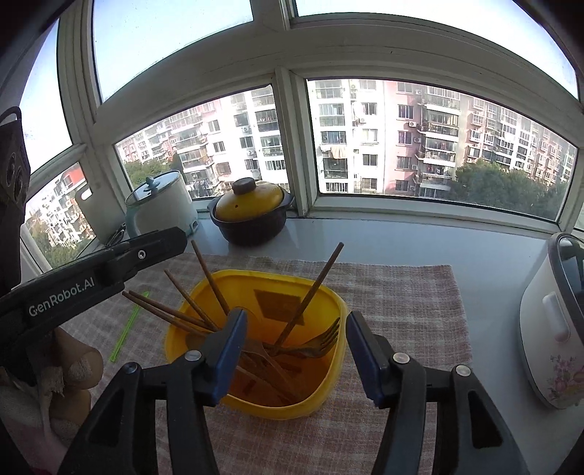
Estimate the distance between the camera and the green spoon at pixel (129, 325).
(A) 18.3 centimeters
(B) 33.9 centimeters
(B) 33.9 centimeters

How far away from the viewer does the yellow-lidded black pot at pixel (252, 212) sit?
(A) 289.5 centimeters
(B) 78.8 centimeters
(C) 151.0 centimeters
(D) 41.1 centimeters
(D) 41.1 centimeters

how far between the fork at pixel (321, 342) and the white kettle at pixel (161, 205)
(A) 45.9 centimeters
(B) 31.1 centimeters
(A) 45.9 centimeters

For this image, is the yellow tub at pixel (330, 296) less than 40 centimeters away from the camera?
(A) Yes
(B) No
(A) Yes

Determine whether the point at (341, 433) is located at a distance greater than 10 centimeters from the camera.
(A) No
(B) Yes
(B) Yes

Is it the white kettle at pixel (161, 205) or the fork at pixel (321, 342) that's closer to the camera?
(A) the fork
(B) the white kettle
(A) the fork

